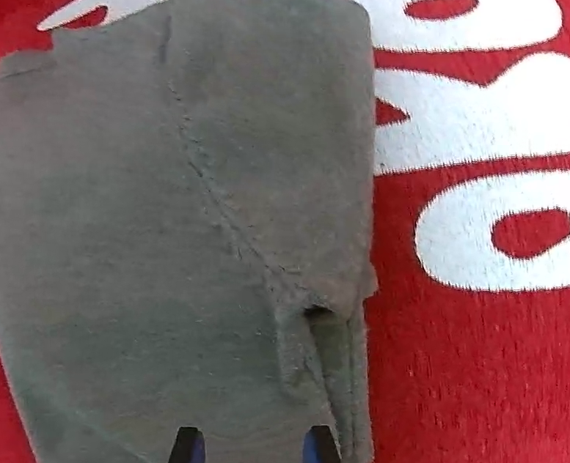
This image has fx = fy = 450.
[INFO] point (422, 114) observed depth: 230mm
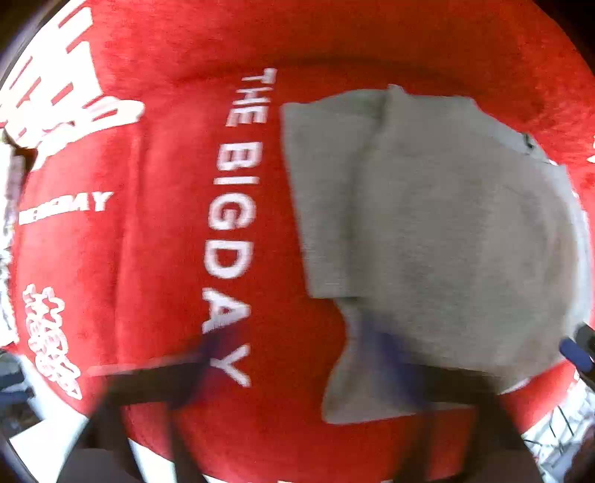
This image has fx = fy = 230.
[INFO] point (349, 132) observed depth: 156mm
